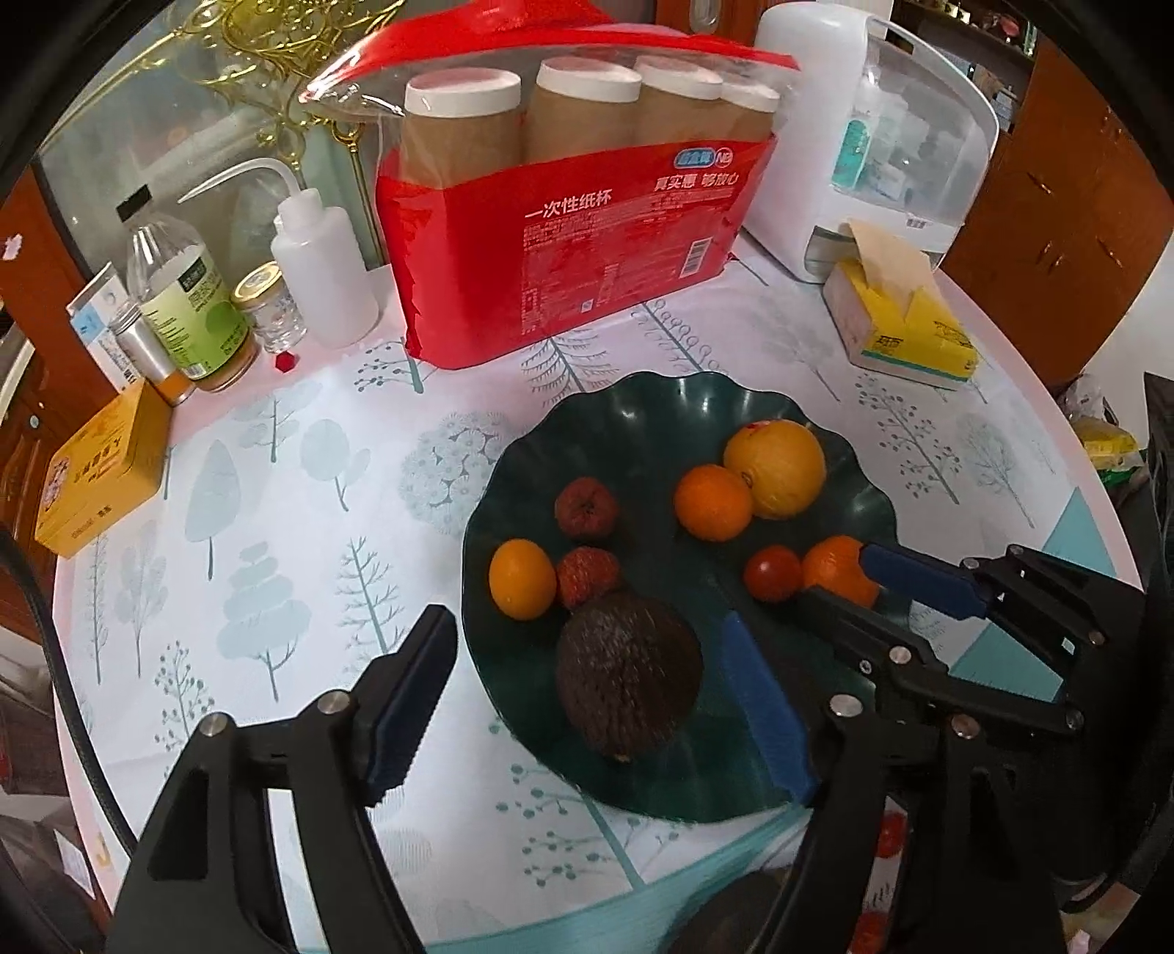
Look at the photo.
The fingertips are 9.0 cm off the table.
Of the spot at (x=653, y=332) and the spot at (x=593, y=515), the spot at (x=653, y=332) is lower.
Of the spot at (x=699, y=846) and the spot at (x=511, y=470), the spot at (x=511, y=470) is higher.
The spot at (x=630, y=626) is 6.0 cm above the table.
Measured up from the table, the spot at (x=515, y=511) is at 2.0 cm.
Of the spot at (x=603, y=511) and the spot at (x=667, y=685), the spot at (x=667, y=685) is higher.
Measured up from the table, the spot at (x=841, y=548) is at 3.8 cm.
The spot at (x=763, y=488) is 3.5 cm above the table.
